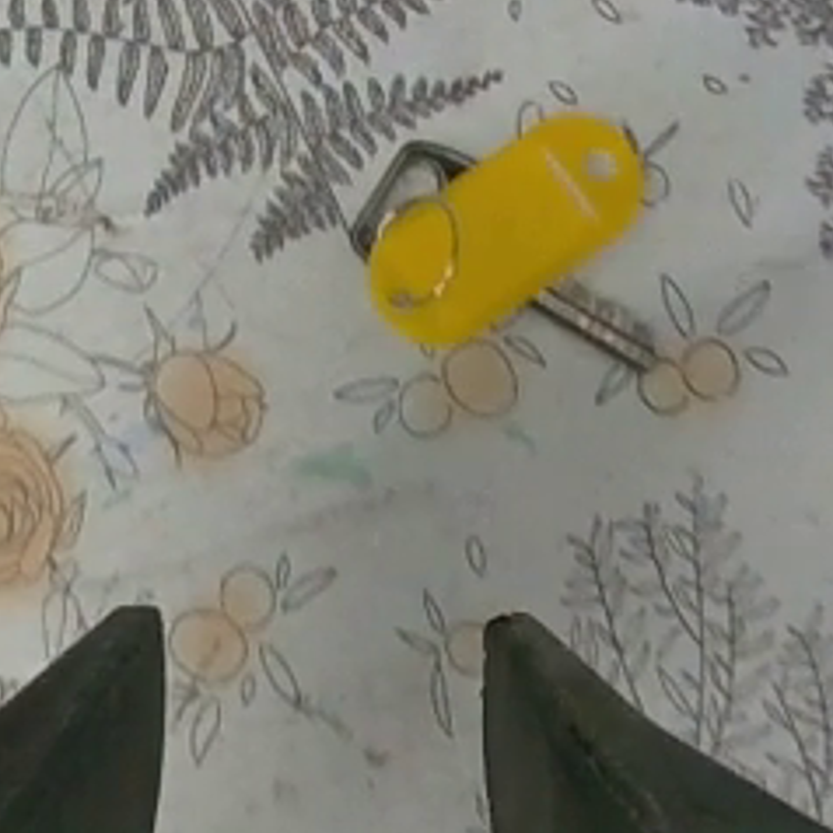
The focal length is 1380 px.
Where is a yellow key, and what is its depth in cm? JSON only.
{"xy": [467, 253], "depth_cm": 20.9}
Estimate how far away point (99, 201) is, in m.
0.221
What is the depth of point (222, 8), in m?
0.222
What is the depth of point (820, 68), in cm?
21.9
